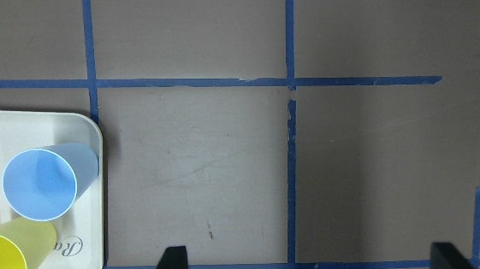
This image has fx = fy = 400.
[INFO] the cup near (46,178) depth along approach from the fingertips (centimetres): 30
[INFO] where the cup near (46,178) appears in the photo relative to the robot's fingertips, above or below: above
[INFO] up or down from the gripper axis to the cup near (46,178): down
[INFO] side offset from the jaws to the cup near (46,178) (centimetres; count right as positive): -28
